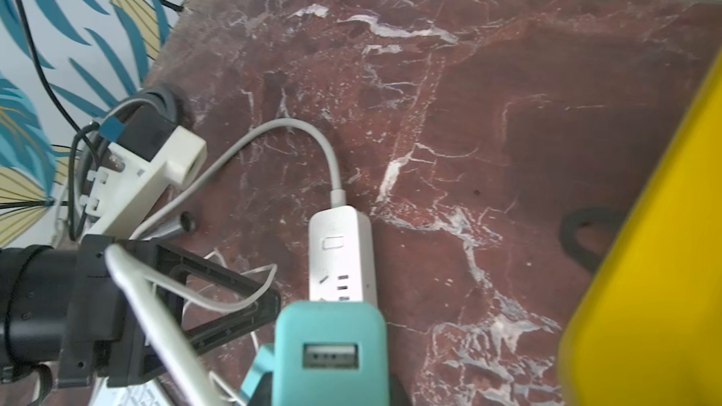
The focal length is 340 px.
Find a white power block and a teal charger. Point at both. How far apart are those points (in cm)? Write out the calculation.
White power block: at (339, 228), depth ≈ 24.5 cm
Teal charger: at (329, 400), depth ≈ 7.2 cm
Offset across the image ≈ 2.1 cm
Depth offset = 24.5 − 7.2 = 17.3 cm
Distance = √(offset across the image² + depth offset²) = √(2.1² + 17.3²) = 17.4 cm
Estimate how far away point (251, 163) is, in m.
0.353
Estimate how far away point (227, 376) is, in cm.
28.8
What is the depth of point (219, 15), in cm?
48.0
